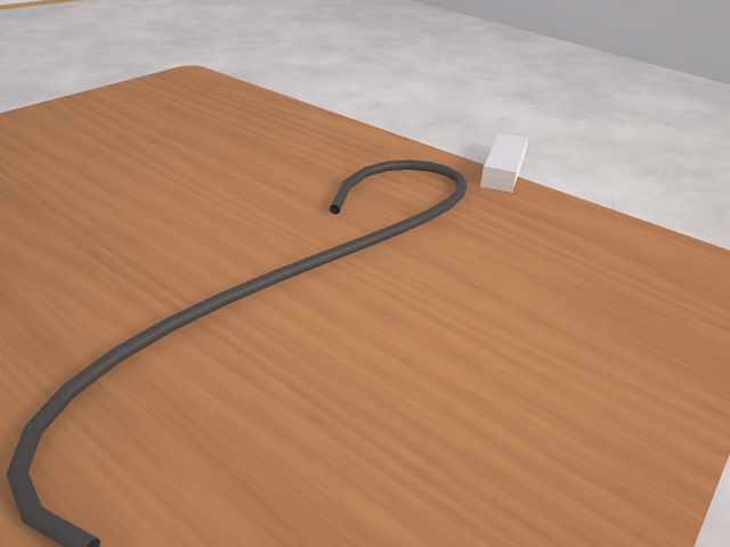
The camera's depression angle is 36 degrees.
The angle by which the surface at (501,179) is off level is 90 degrees.
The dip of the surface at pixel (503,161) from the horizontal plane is 0 degrees.
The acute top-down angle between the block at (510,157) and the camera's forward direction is 18 degrees.
